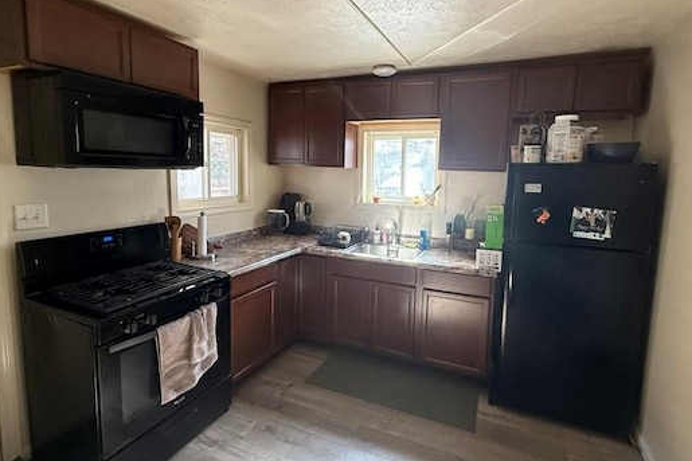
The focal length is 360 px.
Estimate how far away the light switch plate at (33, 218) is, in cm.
177.7
